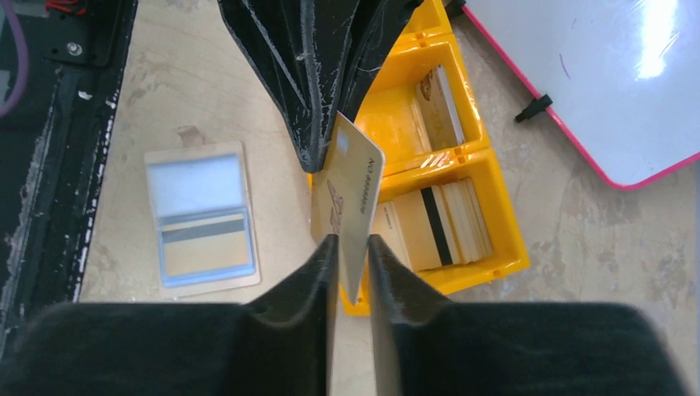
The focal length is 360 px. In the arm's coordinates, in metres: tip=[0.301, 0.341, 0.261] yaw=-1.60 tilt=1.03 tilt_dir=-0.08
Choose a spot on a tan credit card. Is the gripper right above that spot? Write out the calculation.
Tan credit card: at (346, 183)
Where the gripper would land: (352, 240)
Gap right in the picture ~ -0.004 m
Gap up in the picture ~ 0.023 m
Picture right, in the arm's axes = (cos(yaw), sin(yaw)) = (cos(-1.60), sin(-1.60)) = (-0.029, -1.000)
Picture up, in the arm's axes = (-sin(yaw), cos(yaw)) = (1.000, -0.029)
Move = gap right * picture right + gap up * picture up = -0.004 * (-0.029, -1.000) + 0.023 * (1.000, -0.029) = (0.023, 0.003) m
Target = tip + move = (0.301, 0.341) + (0.023, 0.003) = (0.324, 0.344) m
Distance to move = sqrt(0.023**2 + 0.003**2) = 0.023 m
Lined up (within 0.02 m)? 0.023 >= 0.02, so no
